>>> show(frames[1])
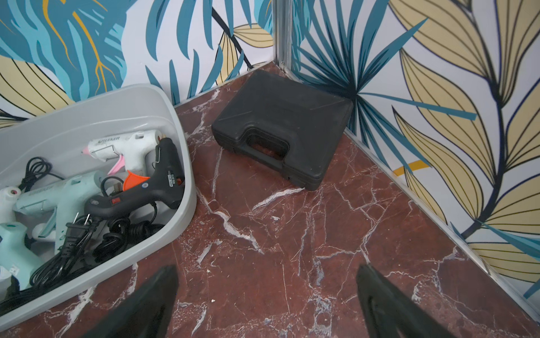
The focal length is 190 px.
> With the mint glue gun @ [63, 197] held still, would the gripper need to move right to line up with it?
no
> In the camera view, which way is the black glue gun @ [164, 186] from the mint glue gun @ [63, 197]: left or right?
right
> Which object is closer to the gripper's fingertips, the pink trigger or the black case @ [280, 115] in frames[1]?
the black case
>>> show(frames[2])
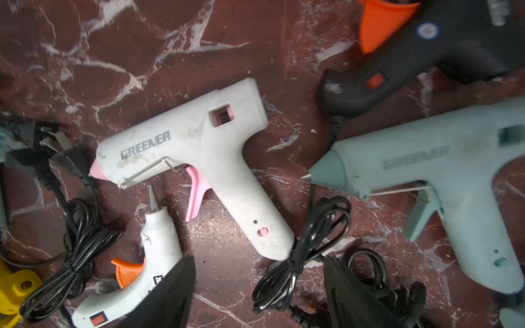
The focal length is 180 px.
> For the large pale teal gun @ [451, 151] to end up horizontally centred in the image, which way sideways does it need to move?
left
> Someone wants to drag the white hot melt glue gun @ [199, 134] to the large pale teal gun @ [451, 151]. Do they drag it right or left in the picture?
right
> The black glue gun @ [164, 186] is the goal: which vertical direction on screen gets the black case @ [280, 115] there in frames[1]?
down
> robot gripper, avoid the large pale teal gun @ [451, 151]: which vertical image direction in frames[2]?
down
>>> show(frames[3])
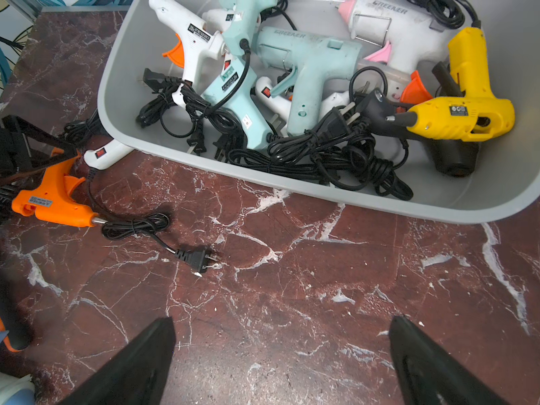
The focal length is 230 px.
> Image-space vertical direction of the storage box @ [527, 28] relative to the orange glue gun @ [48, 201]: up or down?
up
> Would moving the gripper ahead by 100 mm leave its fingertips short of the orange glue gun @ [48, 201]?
yes
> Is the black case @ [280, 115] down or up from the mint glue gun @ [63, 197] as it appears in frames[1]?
up
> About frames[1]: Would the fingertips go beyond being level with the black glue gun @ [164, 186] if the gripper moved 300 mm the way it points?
yes
